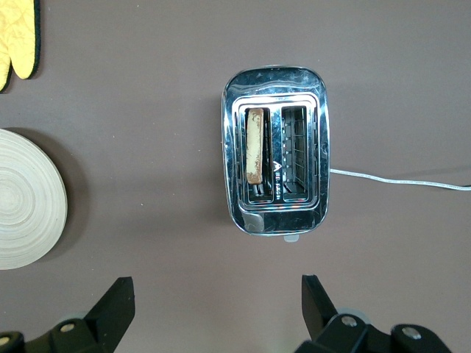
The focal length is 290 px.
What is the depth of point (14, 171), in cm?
59.5
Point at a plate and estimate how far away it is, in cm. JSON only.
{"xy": [26, 199], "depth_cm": 60.4}
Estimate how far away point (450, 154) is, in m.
0.577
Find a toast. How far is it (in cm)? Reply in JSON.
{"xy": [255, 147], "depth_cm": 37.5}
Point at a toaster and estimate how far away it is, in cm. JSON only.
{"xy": [276, 213], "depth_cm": 42.1}
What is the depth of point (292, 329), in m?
0.643
